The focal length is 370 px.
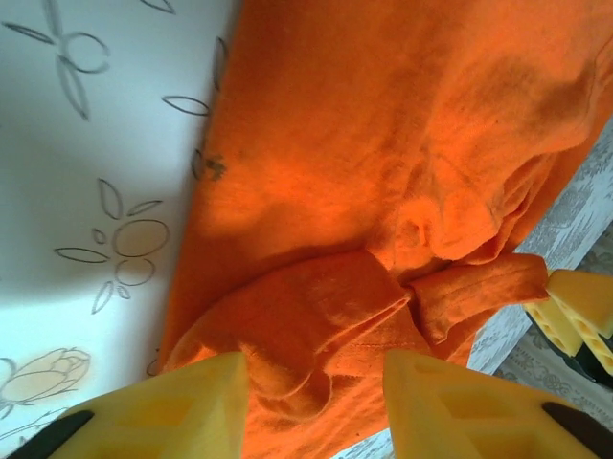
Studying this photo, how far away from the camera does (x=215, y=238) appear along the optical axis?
10.1cm

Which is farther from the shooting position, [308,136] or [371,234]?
[371,234]

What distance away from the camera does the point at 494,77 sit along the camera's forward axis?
0.422 feet

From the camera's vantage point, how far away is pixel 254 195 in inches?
3.89

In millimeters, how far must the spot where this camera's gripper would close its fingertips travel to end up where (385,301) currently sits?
39

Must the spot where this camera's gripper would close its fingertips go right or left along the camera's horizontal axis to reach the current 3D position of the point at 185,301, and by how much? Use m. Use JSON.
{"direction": "left", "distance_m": 0.038}

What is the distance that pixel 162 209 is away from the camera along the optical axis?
89 millimetres

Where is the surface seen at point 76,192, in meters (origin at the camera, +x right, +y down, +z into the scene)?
(-0.048, -0.008, 0.075)

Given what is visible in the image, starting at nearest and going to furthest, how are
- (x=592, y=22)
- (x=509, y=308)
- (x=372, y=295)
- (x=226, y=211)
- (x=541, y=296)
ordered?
(x=226, y=211) < (x=372, y=295) < (x=592, y=22) < (x=541, y=296) < (x=509, y=308)

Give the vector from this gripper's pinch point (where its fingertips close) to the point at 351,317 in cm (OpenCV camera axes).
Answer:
(1.1, -0.7, 2.4)

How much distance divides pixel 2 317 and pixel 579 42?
21.1cm

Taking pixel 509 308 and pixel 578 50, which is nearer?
pixel 578 50

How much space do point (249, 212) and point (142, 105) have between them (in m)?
0.038

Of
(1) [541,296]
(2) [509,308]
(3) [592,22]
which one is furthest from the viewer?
(2) [509,308]

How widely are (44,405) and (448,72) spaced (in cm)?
14.8

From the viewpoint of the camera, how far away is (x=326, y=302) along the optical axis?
117 mm

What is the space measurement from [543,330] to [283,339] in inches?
9.13

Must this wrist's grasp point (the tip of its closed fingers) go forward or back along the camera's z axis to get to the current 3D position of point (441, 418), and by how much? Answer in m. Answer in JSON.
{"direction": "back", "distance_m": 0.034}

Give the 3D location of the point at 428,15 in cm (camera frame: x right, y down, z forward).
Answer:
(3.1, -5.6, 9.7)

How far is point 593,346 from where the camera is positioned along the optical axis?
209mm

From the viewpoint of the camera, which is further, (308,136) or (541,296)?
(541,296)

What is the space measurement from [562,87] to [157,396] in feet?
0.598

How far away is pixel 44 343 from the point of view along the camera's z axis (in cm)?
8.9

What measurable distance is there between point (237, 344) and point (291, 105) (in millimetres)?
63

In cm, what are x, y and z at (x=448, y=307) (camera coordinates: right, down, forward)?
(7.4, 4.1, 19.9)

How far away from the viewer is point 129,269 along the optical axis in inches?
3.65

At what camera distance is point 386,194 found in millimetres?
126
